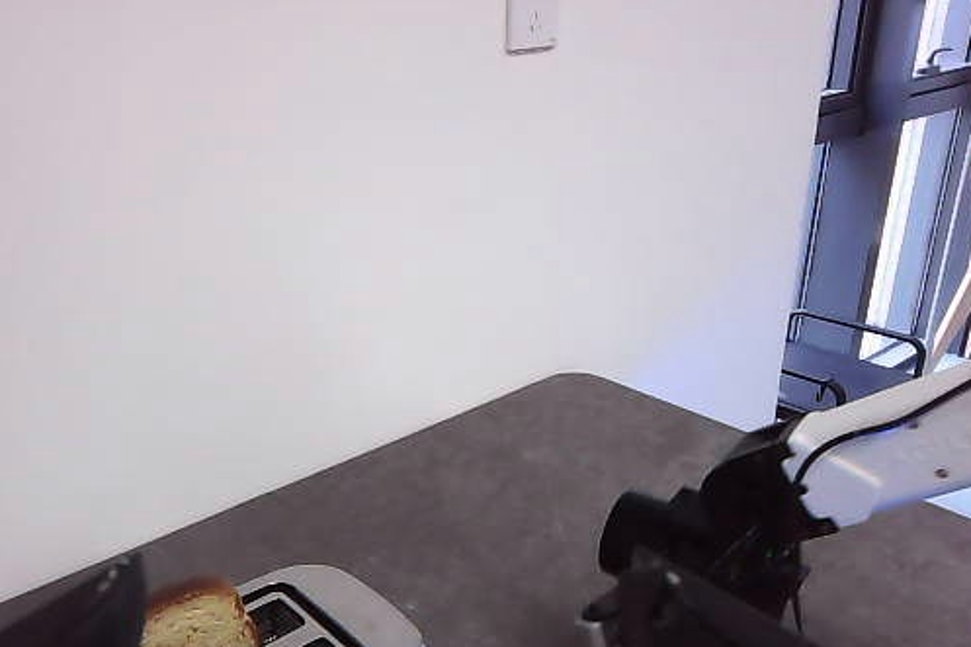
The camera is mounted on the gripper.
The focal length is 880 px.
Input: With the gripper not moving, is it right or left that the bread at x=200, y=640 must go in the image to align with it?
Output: right
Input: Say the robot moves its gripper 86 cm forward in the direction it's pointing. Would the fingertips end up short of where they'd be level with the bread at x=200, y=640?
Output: No
